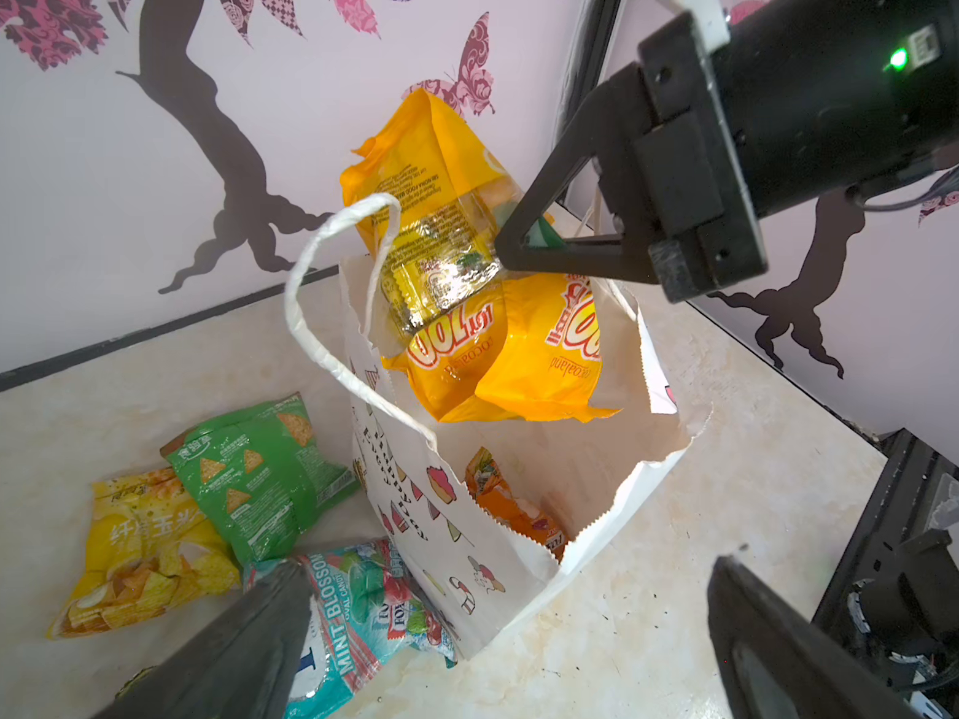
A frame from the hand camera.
When the teal packet near (372, 617) is spotted after the yellow packet near (159, 561) during a straight side-to-side glance across the photo, toward which side, right or left, is the glance moving? right
If the box drawn around the teal packet near (372, 617) is expanded until it covers the yellow packet near (159, 561) too, which vertical edge of the box stays where it was, the right or left one? right
If the camera wanted to lean toward the green packet near (258, 476), which way would it lean, left or right? left
Could the gripper sweep through the whole left half of the photo and hit the green packet near (258, 476)? yes
